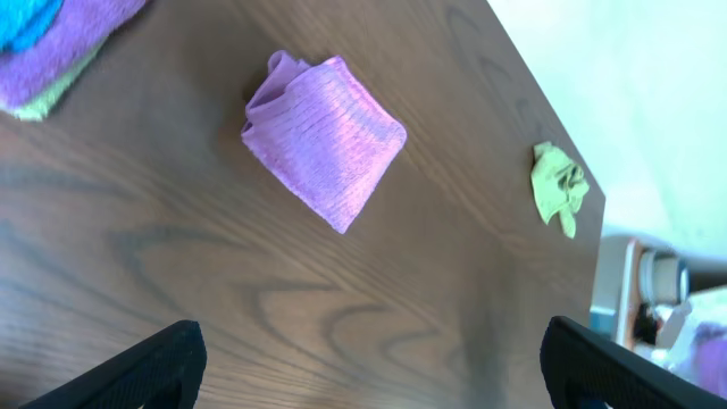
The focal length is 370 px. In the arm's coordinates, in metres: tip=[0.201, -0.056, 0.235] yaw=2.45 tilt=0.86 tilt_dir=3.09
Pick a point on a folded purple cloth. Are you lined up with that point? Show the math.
Folded purple cloth: at (324, 135)
Where the gripper would land if it went straight down: (138, 251)
Error right in the picture ≈ 0.134 m
Error up in the picture ≈ 0.100 m
Picture right, in the arm's axes = (cos(yaw), sin(yaw)) = (cos(2.45), sin(2.45)) = (-0.770, 0.638)
Picture up, in the arm's axes = (-sin(yaw), cos(yaw)) = (-0.638, -0.770)
Move = error right * picture right + error up * picture up = 0.134 * (-0.770, 0.638) + 0.100 * (-0.638, -0.770) = (-0.167, 0.008) m
New position = tip + move = (0.201, -0.056) + (-0.167, 0.008) = (0.034, -0.048) m
Length of the move = sqrt((-0.167)^2 + 0.008^2) = 0.167 m
Lined up (within 0.02 m)? 0.167 >= 0.02, so no
